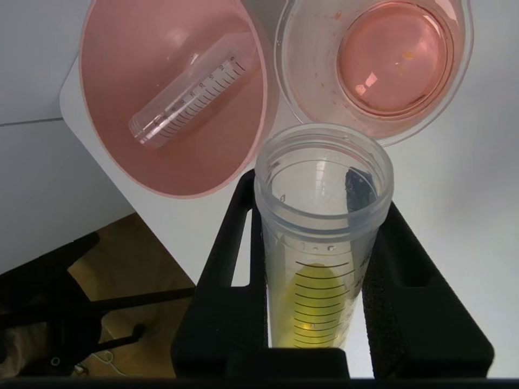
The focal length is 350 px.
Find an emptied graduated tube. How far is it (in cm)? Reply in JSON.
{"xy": [190, 88], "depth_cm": 25.3}
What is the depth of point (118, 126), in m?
0.272
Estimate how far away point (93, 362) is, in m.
2.001
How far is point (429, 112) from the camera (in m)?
0.240
